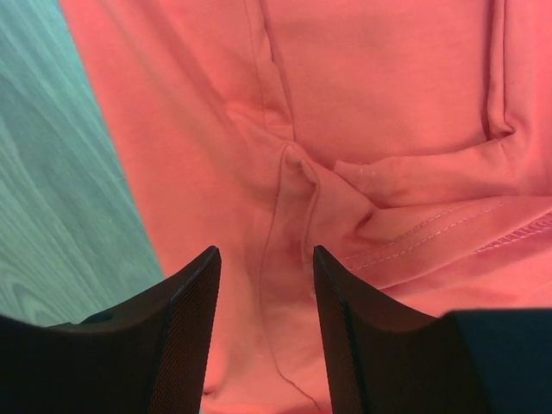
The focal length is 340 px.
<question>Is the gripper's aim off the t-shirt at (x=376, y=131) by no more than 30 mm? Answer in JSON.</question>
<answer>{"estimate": false}</answer>
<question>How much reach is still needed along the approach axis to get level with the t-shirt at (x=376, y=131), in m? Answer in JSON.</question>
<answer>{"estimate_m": 0.049}</answer>
